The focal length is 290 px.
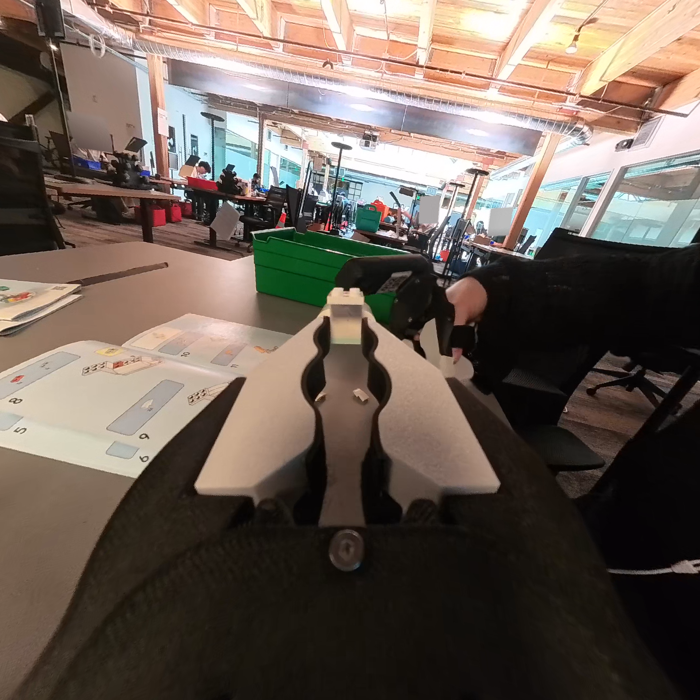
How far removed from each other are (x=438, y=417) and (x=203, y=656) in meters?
0.064

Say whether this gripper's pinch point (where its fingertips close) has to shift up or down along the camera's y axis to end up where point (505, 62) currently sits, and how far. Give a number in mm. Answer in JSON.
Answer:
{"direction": "up", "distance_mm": 3956}

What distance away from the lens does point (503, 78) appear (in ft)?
14.423

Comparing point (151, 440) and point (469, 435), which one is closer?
point (469, 435)

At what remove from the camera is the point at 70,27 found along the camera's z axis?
4.784m

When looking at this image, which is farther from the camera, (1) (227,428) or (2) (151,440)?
(2) (151,440)

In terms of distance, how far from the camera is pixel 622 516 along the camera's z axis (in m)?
0.252

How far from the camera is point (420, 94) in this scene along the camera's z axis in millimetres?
4716

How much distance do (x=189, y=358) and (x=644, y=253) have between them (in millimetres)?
964

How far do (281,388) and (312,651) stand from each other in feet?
0.198

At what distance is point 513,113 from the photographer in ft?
15.096

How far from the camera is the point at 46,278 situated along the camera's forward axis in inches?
16.43

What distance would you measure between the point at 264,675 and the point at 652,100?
752.9cm

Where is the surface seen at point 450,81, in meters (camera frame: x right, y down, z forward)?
(1.652, -4.437, 4.847)

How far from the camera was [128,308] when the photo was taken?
0.385 m

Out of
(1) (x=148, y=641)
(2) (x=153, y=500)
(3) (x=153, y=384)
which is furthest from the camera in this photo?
(3) (x=153, y=384)

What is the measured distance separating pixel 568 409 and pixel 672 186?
4.547m

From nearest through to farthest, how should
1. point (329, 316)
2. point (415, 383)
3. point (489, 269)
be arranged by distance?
point (415, 383)
point (329, 316)
point (489, 269)

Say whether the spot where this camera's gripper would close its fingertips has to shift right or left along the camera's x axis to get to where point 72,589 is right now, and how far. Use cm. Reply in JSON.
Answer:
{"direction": "left", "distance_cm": 12.5}

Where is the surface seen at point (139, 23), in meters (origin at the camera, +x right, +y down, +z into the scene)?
(-3.477, -5.377, 4.842)

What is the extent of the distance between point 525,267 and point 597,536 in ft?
0.959

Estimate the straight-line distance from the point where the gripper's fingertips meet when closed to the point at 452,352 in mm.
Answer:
161

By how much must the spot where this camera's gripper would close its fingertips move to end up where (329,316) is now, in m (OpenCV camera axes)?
(-0.009, 0.000, -0.024)

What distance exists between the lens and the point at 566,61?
14.272 ft

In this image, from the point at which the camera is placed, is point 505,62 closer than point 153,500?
No

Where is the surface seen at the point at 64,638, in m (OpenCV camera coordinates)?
(-0.042, 0.043, 0.043)

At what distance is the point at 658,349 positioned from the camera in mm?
355
